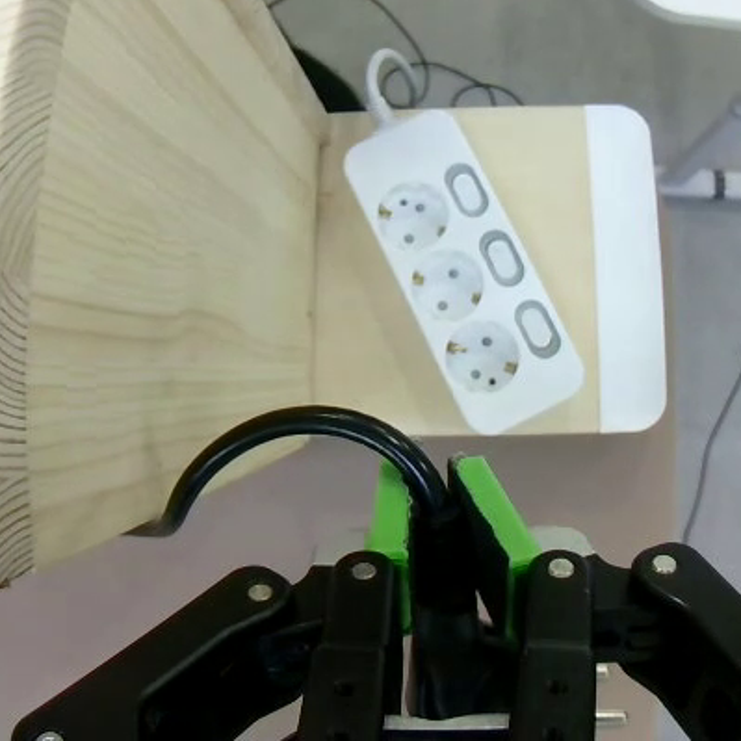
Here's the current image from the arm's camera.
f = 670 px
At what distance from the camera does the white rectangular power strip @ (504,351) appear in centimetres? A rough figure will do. 34cm
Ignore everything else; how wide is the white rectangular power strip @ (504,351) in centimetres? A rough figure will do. 7cm
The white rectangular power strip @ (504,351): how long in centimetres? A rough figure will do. 17cm
